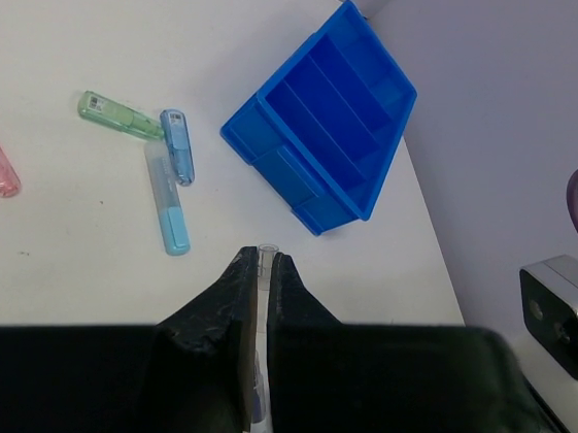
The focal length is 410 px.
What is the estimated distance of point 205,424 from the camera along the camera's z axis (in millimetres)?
61

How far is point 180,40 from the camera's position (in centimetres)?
49.2

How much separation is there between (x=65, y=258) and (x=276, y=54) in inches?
17.08

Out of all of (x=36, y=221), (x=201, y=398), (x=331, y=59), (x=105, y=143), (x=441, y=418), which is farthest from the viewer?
(x=331, y=59)

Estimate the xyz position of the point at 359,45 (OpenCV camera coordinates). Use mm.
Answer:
(118, -288, 681)

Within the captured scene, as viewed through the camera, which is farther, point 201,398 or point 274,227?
point 274,227

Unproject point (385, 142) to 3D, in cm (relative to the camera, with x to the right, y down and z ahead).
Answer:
(14.4, -11.0, 60.5)

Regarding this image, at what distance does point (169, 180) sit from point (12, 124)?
14.0 centimetres

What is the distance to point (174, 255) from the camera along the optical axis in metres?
0.394

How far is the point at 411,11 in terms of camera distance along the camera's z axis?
82.4 cm

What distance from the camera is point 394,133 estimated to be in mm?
614

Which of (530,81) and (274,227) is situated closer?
(274,227)

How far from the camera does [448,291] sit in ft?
2.414

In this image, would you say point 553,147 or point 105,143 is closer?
point 105,143

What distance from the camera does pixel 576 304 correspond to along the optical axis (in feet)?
0.545

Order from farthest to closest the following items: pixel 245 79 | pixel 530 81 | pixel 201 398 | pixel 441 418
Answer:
pixel 530 81, pixel 245 79, pixel 201 398, pixel 441 418

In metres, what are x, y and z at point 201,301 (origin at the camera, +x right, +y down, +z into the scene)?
(-0.021, 0.020, 0.095)

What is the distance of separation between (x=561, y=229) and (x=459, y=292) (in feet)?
0.691

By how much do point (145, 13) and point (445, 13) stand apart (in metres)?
0.580

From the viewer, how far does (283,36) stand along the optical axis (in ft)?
2.107

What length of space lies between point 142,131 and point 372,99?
0.384 meters

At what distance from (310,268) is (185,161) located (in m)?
0.206

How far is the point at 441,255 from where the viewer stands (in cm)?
76.3
